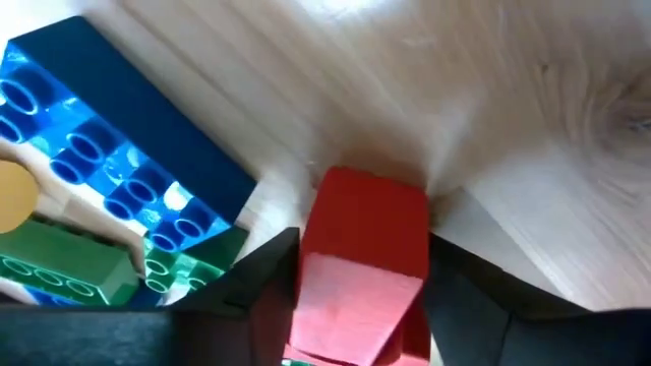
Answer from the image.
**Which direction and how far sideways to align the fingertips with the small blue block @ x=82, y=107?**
left by 2.6 inches

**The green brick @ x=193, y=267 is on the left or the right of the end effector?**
left

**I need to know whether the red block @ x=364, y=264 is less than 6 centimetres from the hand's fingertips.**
yes

